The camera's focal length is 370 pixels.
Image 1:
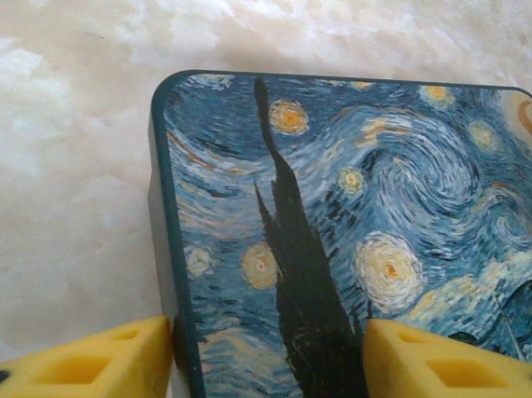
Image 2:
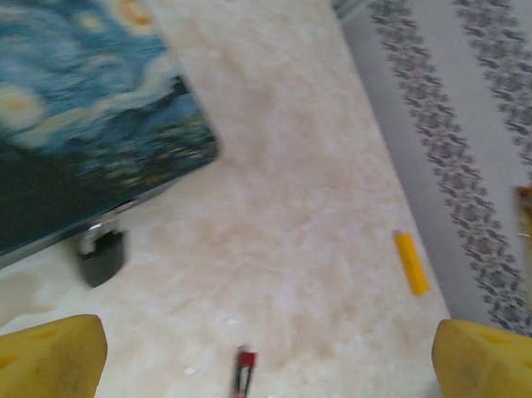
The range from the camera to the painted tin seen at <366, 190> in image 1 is 5 inches.
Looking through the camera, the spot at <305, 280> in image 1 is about 4 inches away.
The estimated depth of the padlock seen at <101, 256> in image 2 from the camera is 9 inches.
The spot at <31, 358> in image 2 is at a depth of 3 inches.
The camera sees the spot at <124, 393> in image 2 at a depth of 9 inches.
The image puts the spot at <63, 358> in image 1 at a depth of 3 inches.
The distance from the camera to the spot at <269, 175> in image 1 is 4 inches.
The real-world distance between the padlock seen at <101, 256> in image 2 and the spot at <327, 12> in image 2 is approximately 25 inches.
